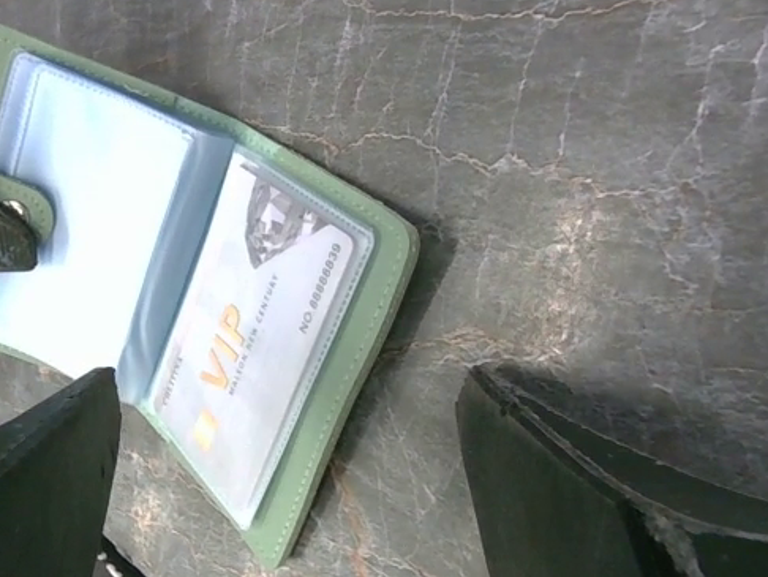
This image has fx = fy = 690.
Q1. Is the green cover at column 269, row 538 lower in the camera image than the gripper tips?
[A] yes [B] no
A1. [A] yes

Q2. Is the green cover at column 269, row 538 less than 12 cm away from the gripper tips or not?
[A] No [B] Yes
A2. [B] Yes

